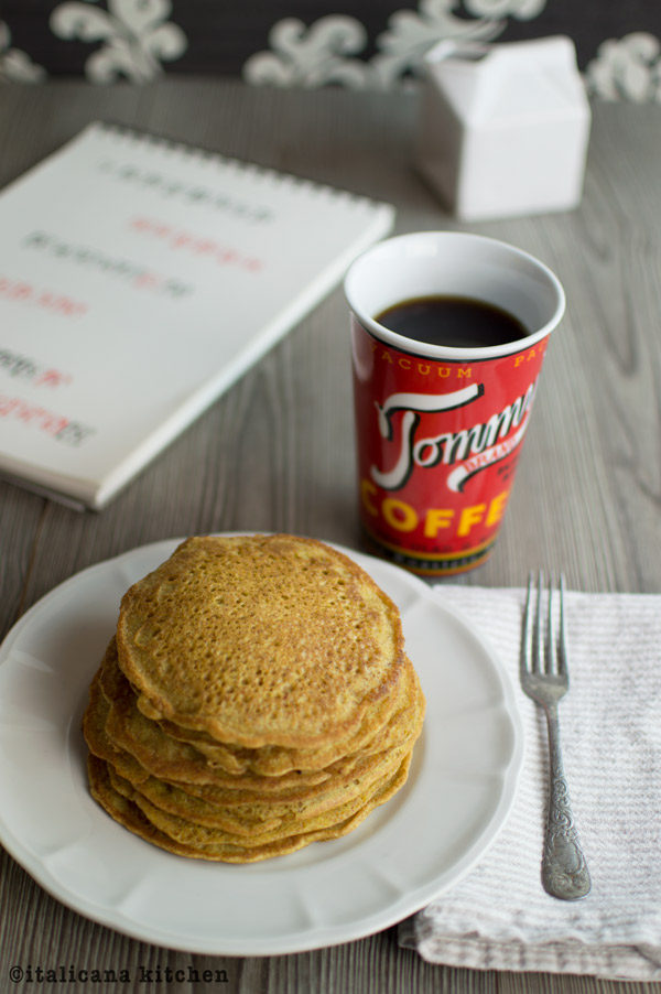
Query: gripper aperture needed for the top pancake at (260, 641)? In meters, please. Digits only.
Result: 0.105
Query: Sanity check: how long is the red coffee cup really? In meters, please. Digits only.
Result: 0.147
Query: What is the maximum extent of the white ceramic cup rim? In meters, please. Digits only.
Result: 0.094
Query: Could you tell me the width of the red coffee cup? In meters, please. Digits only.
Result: 0.076
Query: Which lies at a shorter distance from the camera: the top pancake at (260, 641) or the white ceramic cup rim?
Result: top pancake
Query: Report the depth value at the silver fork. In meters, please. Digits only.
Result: 0.561
